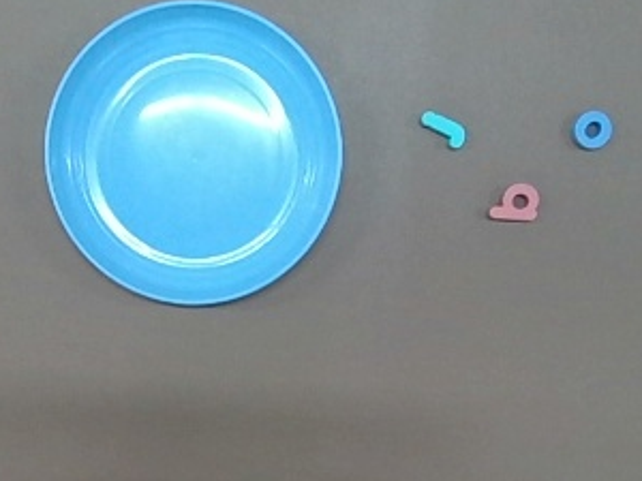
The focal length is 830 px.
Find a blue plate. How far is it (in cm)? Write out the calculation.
Pixel: (195, 150)
Edges: (193, 1), (193, 304)
Size in pixels = 304 − 1 = 303 px
True size ≈ 19.8 cm
Depth = focal length × true size / size in pixels = 830 × 19.8 / 303 = 54.2 cm
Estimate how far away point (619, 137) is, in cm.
56.7
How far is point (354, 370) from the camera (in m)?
0.599
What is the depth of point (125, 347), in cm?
59.9
